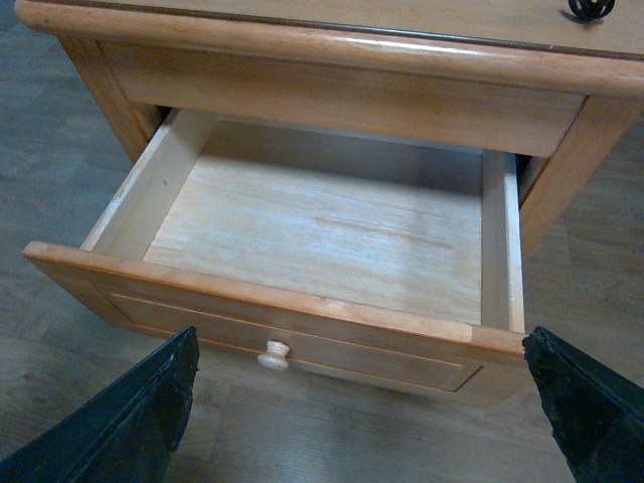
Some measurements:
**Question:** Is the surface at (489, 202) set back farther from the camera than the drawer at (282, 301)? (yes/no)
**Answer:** yes

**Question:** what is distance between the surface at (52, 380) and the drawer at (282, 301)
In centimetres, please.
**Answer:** 57.9 centimetres

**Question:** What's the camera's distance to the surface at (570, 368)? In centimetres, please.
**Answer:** 8.3 centimetres

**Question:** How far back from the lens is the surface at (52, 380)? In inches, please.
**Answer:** 24.8 inches

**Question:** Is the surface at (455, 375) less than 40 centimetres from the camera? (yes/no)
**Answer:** yes

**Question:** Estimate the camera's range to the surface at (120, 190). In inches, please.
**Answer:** 14.1 inches

